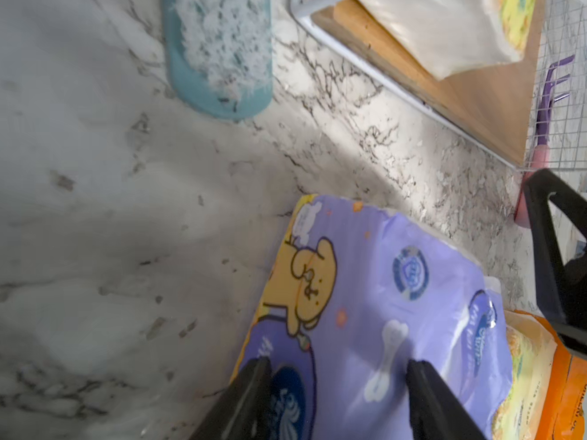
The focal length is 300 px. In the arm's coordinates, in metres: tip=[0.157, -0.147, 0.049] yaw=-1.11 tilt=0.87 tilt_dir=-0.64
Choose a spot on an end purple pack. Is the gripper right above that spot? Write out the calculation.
End purple pack: at (369, 283)
Going straight down, the gripper lands at: (338, 374)
Gap right in the image: about -0.001 m
Gap up in the image: about 0.032 m
Image right, in the arm's axes = (cos(yaw), sin(yaw)) = (cos(-1.11), sin(-1.11)) = (0.445, -0.896)
Image up, in the arm's axes = (-sin(yaw), cos(yaw)) = (0.896, 0.445)
Move = gap right * image right + gap up * image up = -0.001 * (0.445, -0.896) + 0.032 * (0.896, 0.445) = (0.028, 0.015) m
Target = tip + move = (0.157, -0.147) + (0.028, 0.015) = (0.185, -0.132) m
Length of the move = sqrt(0.028^2 + 0.015^2) = 0.032 m
Lined up (within 0.02 m)? 0.032 >= 0.02, so no
